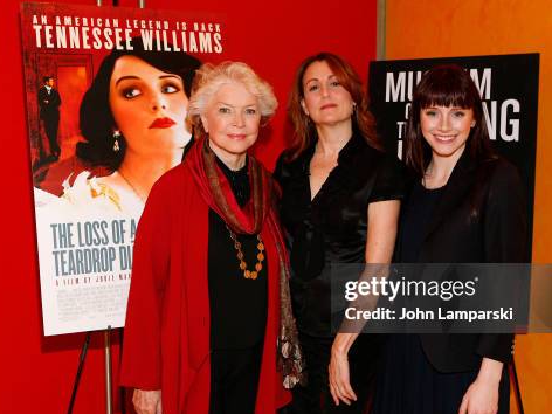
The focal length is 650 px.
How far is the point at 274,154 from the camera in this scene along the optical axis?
3420 mm

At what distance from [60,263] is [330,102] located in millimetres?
1133

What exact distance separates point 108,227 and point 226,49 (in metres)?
0.85

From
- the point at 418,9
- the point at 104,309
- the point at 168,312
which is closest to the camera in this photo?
the point at 168,312

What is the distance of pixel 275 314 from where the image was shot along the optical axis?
2.16 metres

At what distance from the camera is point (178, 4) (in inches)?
123

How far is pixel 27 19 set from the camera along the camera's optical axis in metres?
2.24

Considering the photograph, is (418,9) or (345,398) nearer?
(345,398)

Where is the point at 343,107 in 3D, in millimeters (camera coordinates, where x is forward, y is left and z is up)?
(2266, -233, 347)

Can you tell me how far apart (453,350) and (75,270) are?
53.5 inches

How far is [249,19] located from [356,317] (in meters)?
1.75

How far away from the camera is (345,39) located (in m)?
3.49

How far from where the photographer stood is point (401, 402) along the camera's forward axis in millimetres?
2198

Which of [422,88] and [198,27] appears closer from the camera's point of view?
[422,88]

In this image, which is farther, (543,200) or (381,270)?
(543,200)

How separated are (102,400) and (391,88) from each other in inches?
78.9

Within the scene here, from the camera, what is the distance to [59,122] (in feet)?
7.60

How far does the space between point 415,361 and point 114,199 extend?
1.22m

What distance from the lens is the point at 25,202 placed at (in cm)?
290

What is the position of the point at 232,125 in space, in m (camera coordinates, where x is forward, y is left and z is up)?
(2.12, 0.14, 0.27)

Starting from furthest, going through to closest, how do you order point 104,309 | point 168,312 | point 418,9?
point 418,9 > point 104,309 > point 168,312

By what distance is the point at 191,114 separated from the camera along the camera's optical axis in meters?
2.22

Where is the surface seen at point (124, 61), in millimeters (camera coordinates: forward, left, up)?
(2401, 560, 538)
